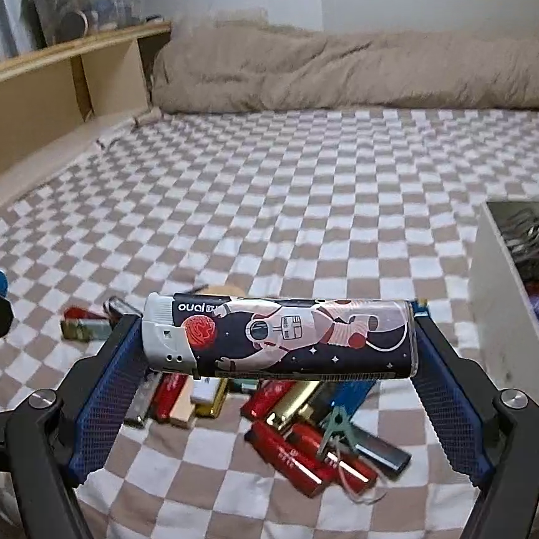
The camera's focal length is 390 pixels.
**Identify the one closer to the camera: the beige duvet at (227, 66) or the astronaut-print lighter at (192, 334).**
The astronaut-print lighter.

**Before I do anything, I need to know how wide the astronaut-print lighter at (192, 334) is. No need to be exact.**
2 centimetres.

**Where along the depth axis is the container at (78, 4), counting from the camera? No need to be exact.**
88 centimetres.

